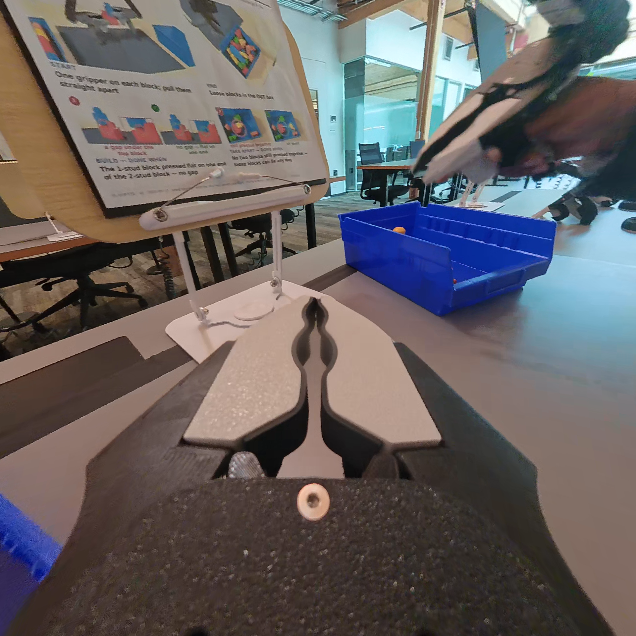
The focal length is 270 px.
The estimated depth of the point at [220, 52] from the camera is 299 millimetres.
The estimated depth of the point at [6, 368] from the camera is 340 millimetres.
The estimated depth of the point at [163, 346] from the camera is 360 millimetres.
